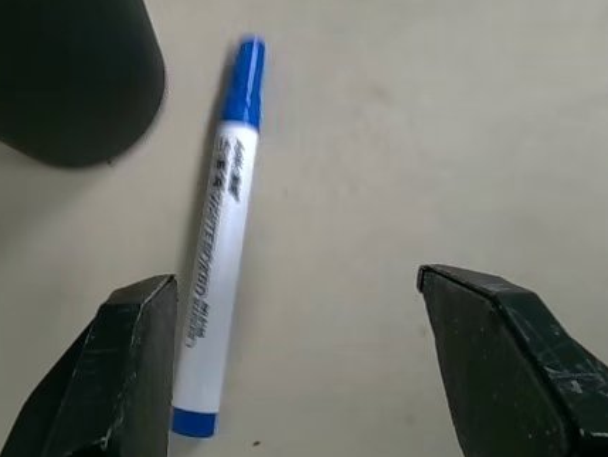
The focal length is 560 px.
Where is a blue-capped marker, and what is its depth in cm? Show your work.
Location: (221, 232)
Edge pixels: (190, 435), (253, 37)
Size in pixels = √((253 − 190)² + (435 − 37)²) = 403 px
Actual size ≈ 12.4 cm
Depth = focal length × actual size ÷ size in pixels = 560 × 12.4 ÷ 403 = 17.2 cm
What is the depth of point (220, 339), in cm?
17.1
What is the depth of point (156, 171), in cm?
18.2
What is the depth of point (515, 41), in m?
0.181
